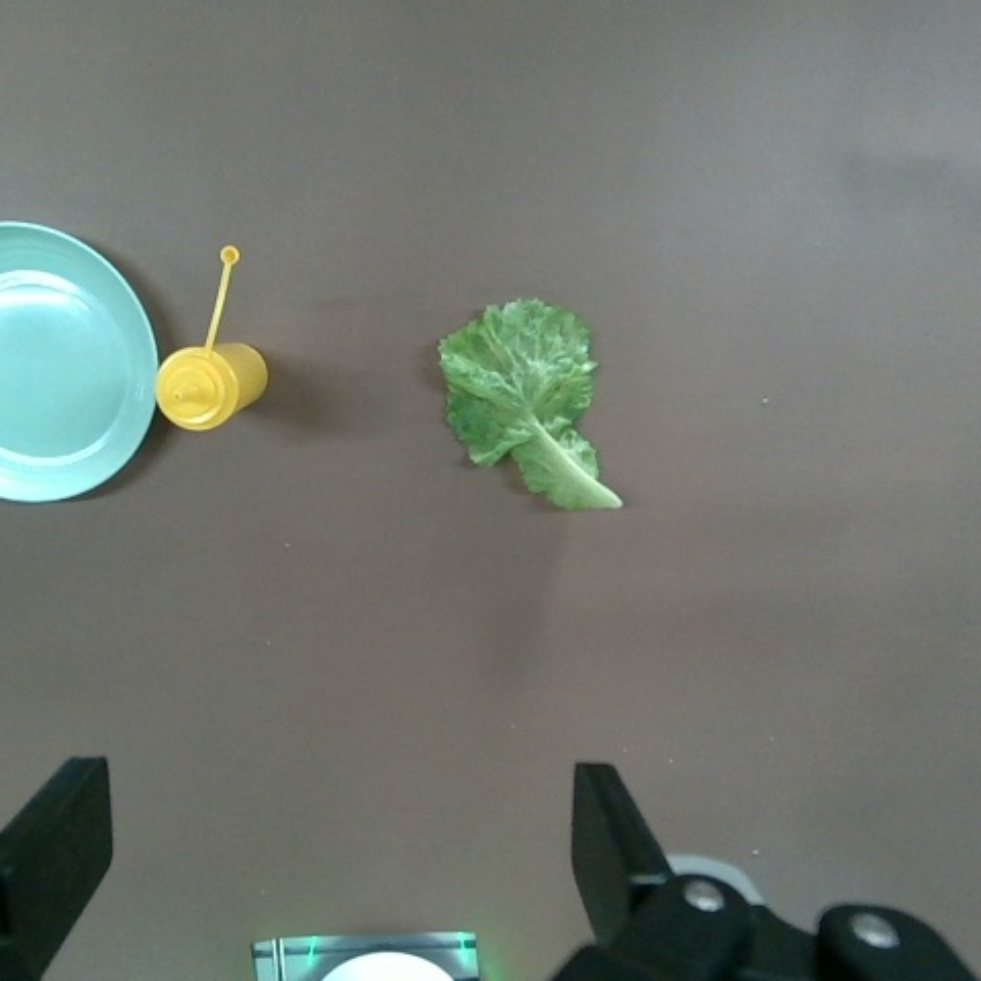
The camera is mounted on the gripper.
lateral and vertical TCP move to the lettuce = 9.8 cm right / 10.3 cm up
the lettuce distance along gripper axis = 42.6 cm
